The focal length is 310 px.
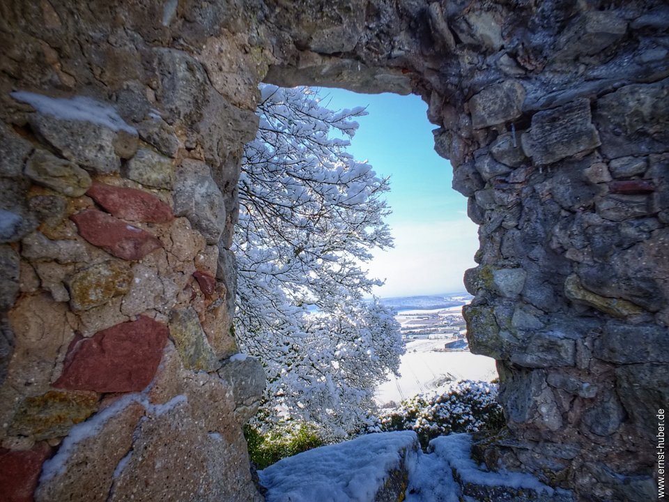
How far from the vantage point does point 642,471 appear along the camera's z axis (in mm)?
1553

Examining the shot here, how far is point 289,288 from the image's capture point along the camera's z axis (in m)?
4.05

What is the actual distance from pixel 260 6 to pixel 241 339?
3135 millimetres

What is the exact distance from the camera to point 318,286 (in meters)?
3.93

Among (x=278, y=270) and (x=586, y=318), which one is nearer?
(x=586, y=318)

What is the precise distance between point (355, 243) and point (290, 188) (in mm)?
1404

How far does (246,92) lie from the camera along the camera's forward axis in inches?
62.9

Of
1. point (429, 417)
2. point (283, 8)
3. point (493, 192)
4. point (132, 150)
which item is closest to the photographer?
point (132, 150)

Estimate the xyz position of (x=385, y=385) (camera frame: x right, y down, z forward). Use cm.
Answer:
(301, 800, 1825)

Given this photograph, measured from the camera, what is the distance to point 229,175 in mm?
1674

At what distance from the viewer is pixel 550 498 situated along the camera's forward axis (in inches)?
64.4

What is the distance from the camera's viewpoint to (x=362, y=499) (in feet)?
5.01

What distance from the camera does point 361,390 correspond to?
4.95 metres

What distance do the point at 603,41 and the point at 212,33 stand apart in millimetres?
2157

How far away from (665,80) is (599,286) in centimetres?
110

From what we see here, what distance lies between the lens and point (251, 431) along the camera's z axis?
446 cm

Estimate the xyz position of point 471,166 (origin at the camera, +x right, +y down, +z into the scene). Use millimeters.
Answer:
(942, -577, 2105)

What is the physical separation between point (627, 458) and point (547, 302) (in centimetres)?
84

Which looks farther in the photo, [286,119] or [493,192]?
[286,119]

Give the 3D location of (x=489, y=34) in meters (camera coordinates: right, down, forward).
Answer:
(1.00, -1.39, 1.97)

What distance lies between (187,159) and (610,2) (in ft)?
8.25

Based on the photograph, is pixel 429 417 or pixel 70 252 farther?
pixel 429 417

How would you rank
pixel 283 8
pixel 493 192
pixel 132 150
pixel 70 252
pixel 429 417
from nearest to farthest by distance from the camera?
pixel 70 252 → pixel 132 150 → pixel 283 8 → pixel 493 192 → pixel 429 417
